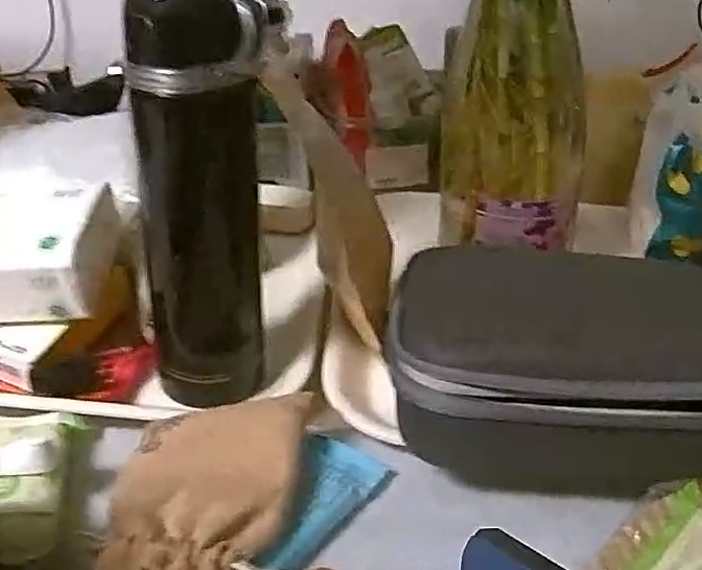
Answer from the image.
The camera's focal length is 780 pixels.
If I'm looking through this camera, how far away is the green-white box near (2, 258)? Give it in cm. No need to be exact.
Roughly 42 cm.
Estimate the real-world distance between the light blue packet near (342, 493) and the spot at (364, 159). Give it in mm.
Roughly 510 mm.
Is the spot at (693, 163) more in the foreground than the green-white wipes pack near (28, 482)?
No.
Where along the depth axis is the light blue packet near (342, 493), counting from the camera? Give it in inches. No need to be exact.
Roughly 15 in.
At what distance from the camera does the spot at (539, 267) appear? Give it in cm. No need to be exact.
Roughly 45 cm.
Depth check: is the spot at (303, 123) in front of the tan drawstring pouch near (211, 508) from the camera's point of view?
No.
